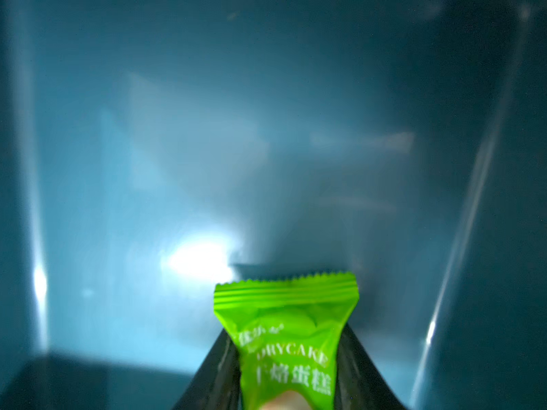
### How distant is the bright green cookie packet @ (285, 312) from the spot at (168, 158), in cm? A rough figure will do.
Looks like 7 centimeters.

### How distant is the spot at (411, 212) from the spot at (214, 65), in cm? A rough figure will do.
Looks like 9 centimeters.

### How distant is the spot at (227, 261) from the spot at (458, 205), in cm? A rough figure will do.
Looks like 10 centimeters.

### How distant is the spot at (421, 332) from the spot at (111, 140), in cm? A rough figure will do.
Looks like 15 centimeters.

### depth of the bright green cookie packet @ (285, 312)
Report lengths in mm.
It's about 78 millimeters away.

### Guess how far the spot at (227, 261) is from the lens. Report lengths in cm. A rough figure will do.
Somewhere near 10 centimeters.

